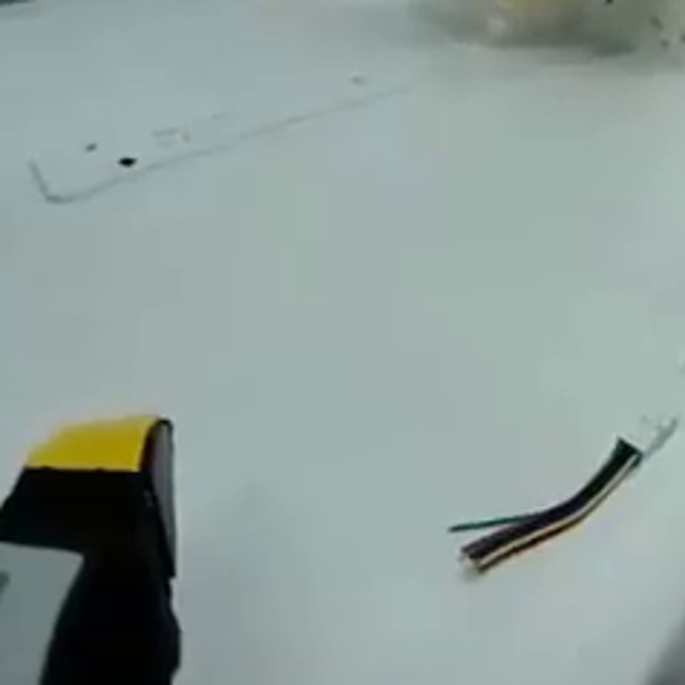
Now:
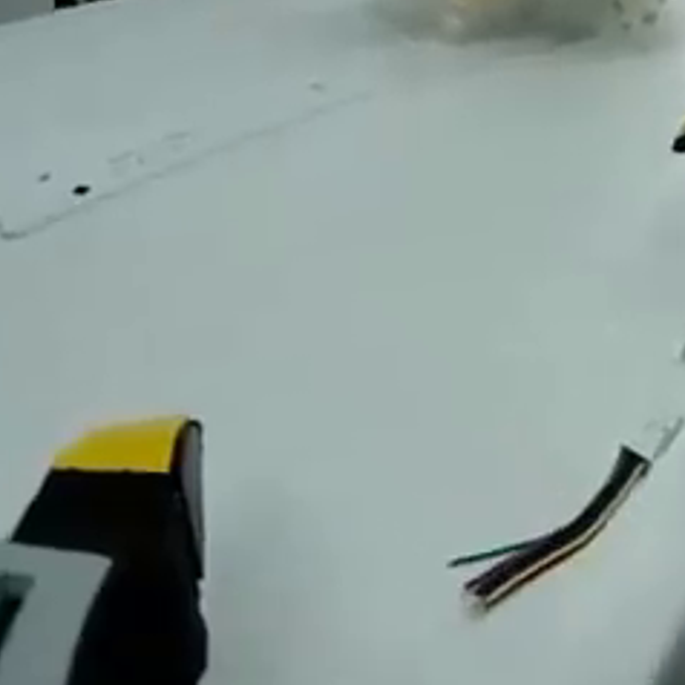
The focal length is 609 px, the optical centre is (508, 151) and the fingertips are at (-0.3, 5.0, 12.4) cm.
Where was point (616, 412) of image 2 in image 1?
[615, 407]
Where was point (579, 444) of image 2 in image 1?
[580, 435]
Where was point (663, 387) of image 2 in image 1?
[664, 390]
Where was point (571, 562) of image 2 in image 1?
[563, 537]
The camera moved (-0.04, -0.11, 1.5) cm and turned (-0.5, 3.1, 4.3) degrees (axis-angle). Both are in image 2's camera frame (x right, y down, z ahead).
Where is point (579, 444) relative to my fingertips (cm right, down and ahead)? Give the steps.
Same point in image 1: (580, 435)
Lens distortion: too large to triangulate
Depth by eye ≈ 17.9 cm
Right of the camera ≈ 2.3 cm
Down from the camera ≈ 9.4 cm
From the fingertips = (right, down, depth) − fingertips = (2.3, 9.4, 17.9) − (-0.3, 5.0, 12.4) = (2.6, 4.4, 5.5) cm
Between the fingers? no
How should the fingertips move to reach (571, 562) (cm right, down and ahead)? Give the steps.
Same point in image 1: (563, 537)
Lens distortion: too large to triangulate
Depth by eye ≈ 13.8 cm
Right of the camera ≈ 1.7 cm
Down from the camera ≈ 11.2 cm
From the fingertips = (right, down, depth) − fingertips = (1.7, 11.2, 13.8) − (-0.3, 5.0, 12.4) = (2.0, 6.2, 1.4) cm
Between the fingers? no
